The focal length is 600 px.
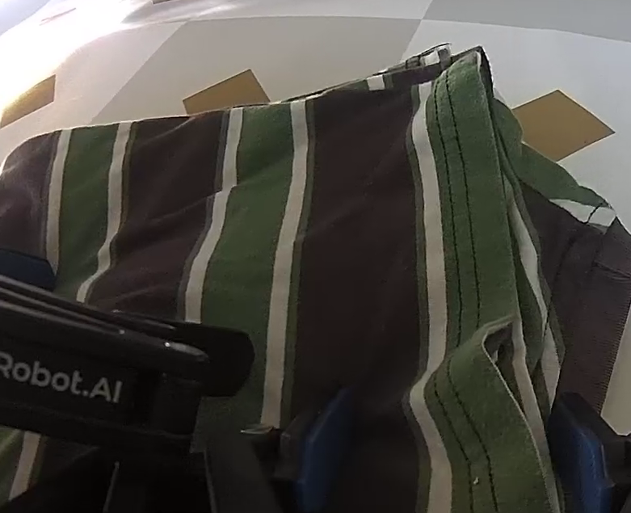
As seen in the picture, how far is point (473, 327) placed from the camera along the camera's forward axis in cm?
13.7

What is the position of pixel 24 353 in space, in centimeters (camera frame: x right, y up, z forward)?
(-4.7, -1.5, 8.7)

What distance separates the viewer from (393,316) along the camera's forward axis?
15.0cm

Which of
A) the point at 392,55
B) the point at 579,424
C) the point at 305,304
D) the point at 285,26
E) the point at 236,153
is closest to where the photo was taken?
the point at 579,424

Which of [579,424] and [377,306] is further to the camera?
[377,306]

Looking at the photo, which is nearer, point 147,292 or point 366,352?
point 366,352

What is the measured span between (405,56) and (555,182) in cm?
17.8

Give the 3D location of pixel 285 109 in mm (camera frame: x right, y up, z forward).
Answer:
(-12, 53, 217)

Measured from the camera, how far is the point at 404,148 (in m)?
0.176

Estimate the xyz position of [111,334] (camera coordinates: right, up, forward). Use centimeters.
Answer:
(-3.4, -1.2, 9.6)

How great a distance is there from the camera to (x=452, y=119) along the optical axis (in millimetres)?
171

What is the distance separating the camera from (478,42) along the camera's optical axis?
0.314 meters

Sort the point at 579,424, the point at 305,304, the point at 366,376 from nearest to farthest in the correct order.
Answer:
the point at 579,424, the point at 366,376, the point at 305,304

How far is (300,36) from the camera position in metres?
0.355

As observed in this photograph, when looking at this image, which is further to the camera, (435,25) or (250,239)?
(435,25)

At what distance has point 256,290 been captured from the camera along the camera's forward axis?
179 mm

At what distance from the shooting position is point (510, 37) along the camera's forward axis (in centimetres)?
31.4

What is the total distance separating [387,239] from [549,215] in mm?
46

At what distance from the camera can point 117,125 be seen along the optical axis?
244 millimetres

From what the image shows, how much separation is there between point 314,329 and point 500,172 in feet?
0.215

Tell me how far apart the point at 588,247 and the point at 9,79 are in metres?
0.456

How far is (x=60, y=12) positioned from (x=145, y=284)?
1.766 feet

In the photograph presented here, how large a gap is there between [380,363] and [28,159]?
19.4 centimetres
